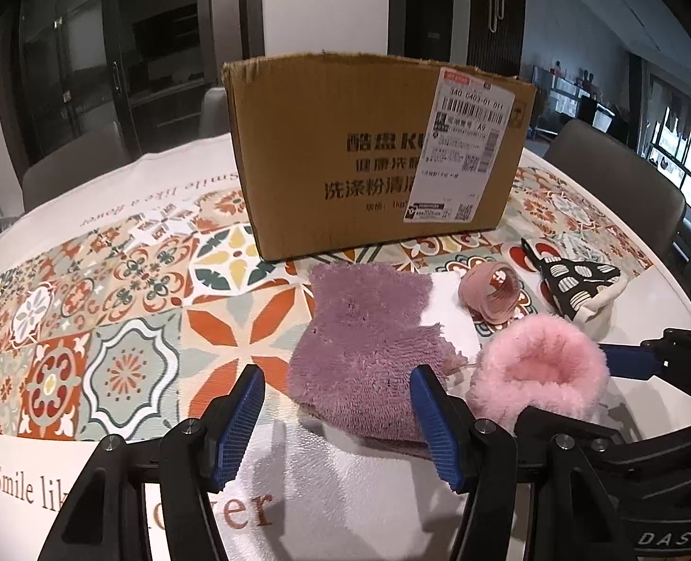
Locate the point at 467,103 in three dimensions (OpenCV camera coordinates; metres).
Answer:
(0.086, -0.126, 0.165)

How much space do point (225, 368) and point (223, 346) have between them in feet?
0.054

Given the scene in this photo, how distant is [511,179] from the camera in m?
0.226

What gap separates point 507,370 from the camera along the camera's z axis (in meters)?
0.115

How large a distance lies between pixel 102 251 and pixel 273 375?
0.884 ft

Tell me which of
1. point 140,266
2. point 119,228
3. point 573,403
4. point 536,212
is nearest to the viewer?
point 573,403

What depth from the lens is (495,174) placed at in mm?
217

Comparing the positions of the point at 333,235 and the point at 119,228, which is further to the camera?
the point at 119,228

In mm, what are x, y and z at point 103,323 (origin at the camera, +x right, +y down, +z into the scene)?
(-198, 33, 176)

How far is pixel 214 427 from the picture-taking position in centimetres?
7.3

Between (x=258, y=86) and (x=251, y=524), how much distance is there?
22.6cm

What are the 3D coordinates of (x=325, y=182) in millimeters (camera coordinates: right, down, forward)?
(-13, -66, 187)

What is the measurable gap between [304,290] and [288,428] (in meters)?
0.100

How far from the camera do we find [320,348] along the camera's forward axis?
131 millimetres

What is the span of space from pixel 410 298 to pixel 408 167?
93mm

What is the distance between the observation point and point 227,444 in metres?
0.070

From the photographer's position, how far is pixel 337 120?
0.158 m

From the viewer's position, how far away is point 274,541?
9.1 centimetres

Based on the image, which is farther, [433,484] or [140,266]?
[140,266]

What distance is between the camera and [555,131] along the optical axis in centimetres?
236.9

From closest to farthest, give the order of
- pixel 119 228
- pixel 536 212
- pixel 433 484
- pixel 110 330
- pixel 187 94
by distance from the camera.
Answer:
1. pixel 433 484
2. pixel 110 330
3. pixel 119 228
4. pixel 536 212
5. pixel 187 94

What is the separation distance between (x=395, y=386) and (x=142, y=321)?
0.616 feet

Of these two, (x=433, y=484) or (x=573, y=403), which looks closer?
(x=573, y=403)
